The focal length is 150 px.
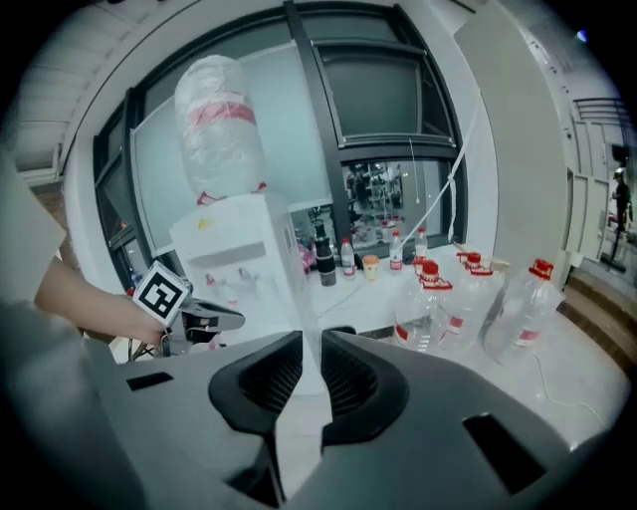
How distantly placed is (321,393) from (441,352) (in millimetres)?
598

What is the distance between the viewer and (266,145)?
76.3 cm

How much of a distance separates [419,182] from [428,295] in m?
0.883

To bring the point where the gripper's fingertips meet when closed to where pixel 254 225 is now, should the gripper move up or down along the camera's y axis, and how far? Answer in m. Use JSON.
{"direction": "up", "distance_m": 0.116}

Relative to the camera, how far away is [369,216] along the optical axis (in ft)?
3.210

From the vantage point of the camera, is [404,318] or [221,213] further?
[404,318]

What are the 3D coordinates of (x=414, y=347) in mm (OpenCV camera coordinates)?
(431, 414, 545)

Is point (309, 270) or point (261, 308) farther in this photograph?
point (309, 270)

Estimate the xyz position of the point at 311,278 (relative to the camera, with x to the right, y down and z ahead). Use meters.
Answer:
(-0.042, 0.138, 0.865)

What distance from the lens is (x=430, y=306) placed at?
0.479 meters

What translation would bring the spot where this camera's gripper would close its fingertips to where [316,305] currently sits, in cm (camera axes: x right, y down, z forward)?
(-0.4, 19.5, 61.0)

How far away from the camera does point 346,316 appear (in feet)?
2.402

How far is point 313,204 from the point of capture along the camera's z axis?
2.908ft

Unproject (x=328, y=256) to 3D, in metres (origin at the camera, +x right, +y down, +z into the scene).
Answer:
(0.051, 0.009, 0.715)

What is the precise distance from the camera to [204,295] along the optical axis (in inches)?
14.91

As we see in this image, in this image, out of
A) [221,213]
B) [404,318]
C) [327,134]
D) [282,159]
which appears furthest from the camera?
[282,159]

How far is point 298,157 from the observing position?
795 millimetres

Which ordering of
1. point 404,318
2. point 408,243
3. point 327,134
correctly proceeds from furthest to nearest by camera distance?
point 408,243 → point 327,134 → point 404,318

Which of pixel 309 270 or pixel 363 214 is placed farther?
pixel 363 214

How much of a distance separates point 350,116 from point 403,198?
26.61 inches

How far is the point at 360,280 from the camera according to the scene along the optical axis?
76.3 cm

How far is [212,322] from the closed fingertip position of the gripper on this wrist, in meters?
0.210

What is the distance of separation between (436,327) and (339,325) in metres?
0.454

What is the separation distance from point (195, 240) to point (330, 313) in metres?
0.644

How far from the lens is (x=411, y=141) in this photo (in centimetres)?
69.6

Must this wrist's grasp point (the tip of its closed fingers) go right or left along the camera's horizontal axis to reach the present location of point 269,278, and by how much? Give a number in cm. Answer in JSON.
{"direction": "left", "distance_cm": 12.0}

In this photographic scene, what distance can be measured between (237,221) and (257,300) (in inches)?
8.89
